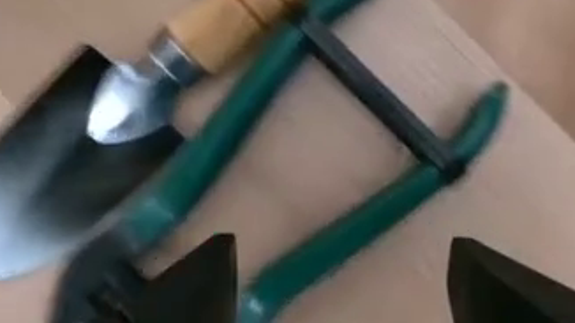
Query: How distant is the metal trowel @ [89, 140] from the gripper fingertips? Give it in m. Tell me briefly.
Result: 0.074 m.
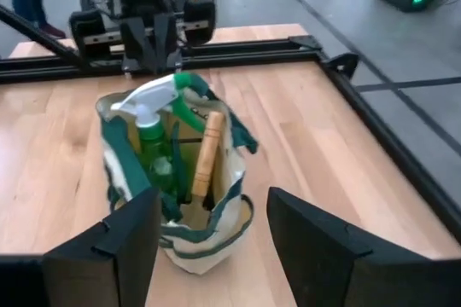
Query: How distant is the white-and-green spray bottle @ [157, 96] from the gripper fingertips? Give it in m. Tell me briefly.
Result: 0.193 m.
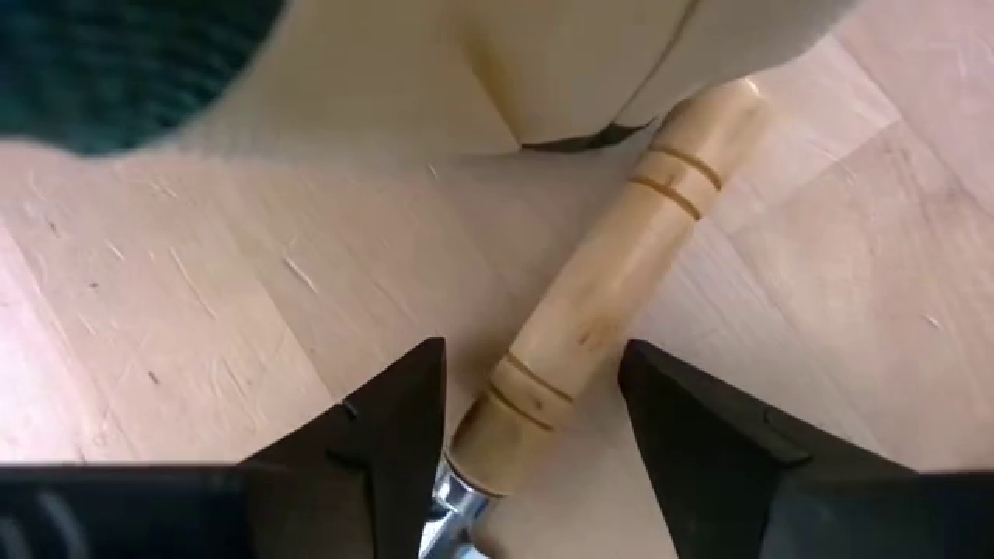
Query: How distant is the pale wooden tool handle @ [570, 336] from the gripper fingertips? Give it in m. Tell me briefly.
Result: 0.015 m.
